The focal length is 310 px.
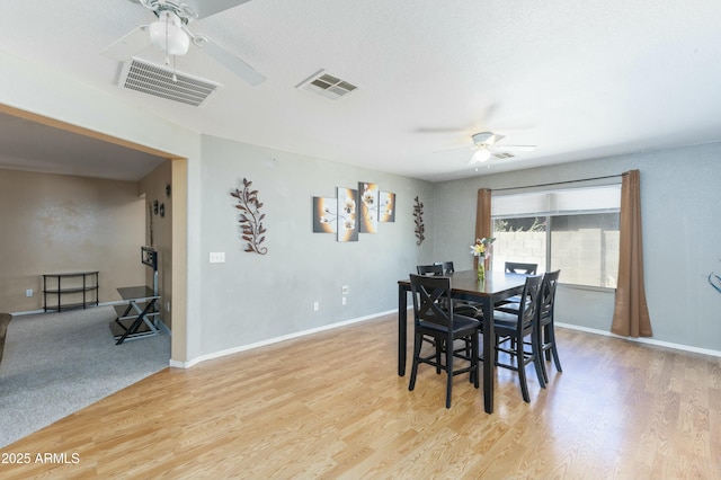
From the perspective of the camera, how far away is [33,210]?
538 cm

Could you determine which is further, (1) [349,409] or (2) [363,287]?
(2) [363,287]

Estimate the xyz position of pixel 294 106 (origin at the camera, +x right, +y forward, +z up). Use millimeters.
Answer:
(-553, 2582, 1120)

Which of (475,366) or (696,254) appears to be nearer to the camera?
(475,366)

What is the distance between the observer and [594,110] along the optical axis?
2662 mm

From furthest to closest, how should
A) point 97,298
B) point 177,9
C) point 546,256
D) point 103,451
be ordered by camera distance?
point 97,298
point 546,256
point 103,451
point 177,9

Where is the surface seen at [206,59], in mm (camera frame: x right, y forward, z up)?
(-937, 1875, 1102)

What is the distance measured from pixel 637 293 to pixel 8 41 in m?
6.13

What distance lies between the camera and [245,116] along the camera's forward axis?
2.81 meters

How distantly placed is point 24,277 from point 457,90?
7.40m

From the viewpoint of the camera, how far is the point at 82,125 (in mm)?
2221

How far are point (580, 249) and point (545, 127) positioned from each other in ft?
7.58

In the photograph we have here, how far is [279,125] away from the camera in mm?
3037

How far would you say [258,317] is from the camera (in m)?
3.78

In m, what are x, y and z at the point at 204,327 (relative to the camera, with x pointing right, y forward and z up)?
(-1.70, 3.35, -0.95)

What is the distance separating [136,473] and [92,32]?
243 cm

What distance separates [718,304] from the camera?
11.5ft

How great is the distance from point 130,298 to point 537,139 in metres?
5.29

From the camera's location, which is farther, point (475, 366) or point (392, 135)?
point (392, 135)

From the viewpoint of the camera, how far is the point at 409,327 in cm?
455

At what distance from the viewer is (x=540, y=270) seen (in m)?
4.80

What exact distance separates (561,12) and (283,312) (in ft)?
12.5

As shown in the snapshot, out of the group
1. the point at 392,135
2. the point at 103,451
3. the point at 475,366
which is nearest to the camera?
the point at 103,451
